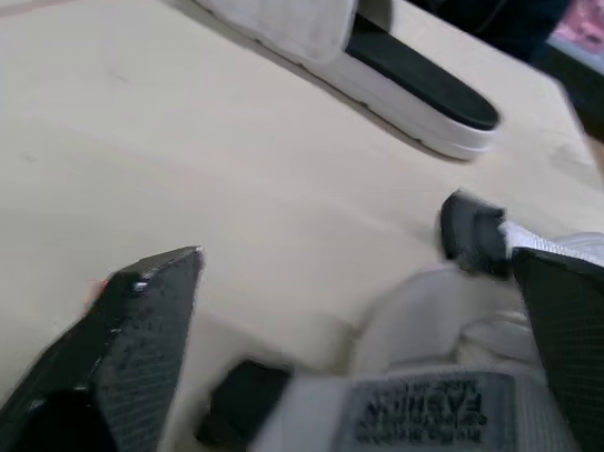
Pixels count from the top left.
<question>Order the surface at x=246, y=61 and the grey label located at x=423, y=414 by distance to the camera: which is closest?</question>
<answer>Between the surface at x=246, y=61 and the grey label located at x=423, y=414, the lens is nearest to the grey label located at x=423, y=414.</answer>
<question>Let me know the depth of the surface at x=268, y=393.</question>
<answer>The camera is separated from the surface at x=268, y=393 by 10.3 cm.</answer>
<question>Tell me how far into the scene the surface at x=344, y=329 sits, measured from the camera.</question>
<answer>The camera depth at the surface at x=344, y=329 is 15.4 cm.</answer>
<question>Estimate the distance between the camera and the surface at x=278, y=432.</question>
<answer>Along the camera's viewing axis, the surface at x=278, y=432 is 9.4 cm out.</answer>
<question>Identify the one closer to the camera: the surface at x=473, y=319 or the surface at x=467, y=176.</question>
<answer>Looking at the surface at x=473, y=319 and the surface at x=467, y=176, the camera sits closer to the surface at x=473, y=319.</answer>
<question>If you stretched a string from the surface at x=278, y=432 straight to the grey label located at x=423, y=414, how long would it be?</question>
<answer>The distance of the surface at x=278, y=432 from the grey label located at x=423, y=414 is about 3.4 cm.</answer>
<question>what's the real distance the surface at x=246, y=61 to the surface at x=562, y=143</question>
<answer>distance from the surface at x=246, y=61 to the surface at x=562, y=143 is roughly 31.0 cm</answer>
